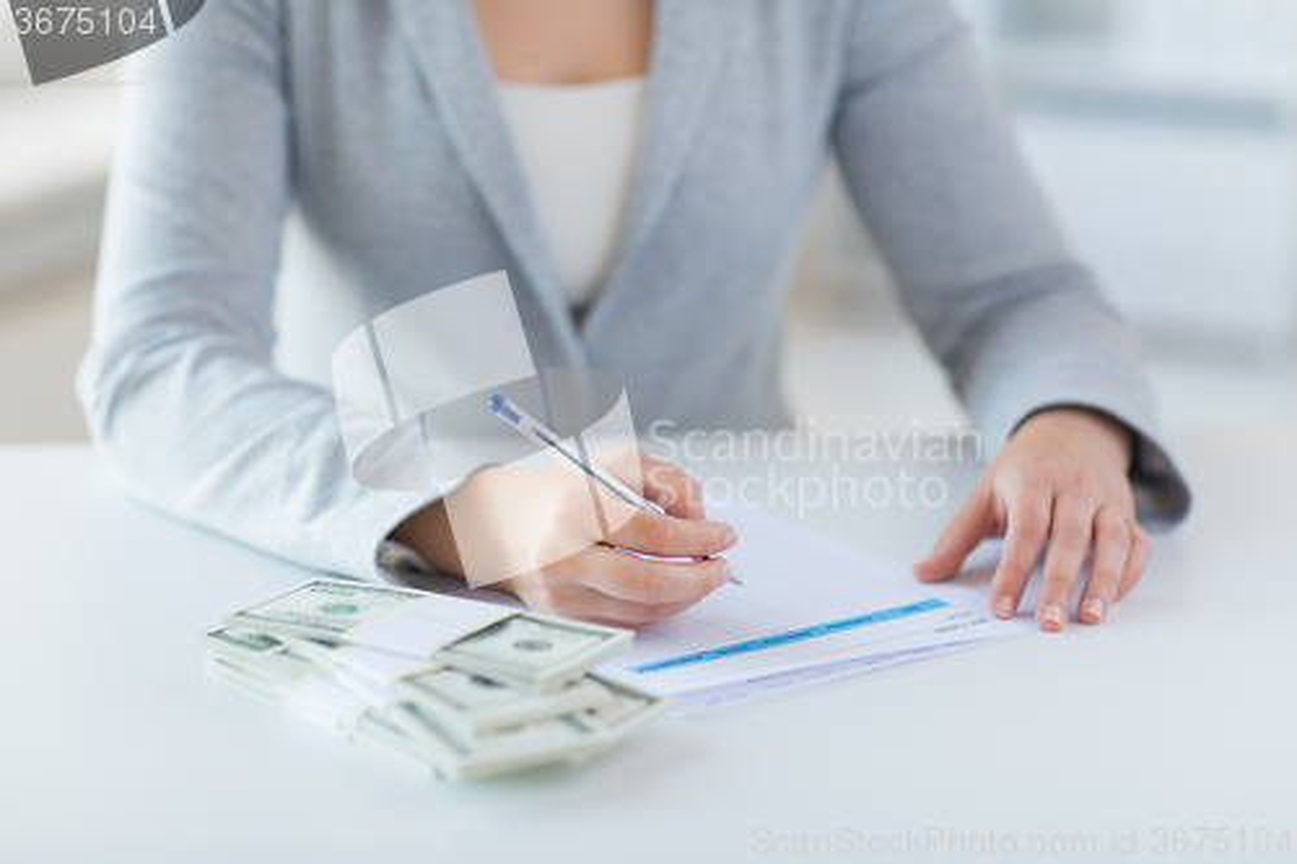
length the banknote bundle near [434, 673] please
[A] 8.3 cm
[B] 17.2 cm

[B] 17.2 cm

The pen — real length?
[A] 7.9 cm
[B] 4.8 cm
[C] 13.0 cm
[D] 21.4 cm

[C] 13.0 cm

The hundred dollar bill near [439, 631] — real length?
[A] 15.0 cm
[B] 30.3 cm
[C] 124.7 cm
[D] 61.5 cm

[A] 15.0 cm

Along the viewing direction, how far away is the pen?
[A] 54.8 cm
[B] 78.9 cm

[B] 78.9 cm

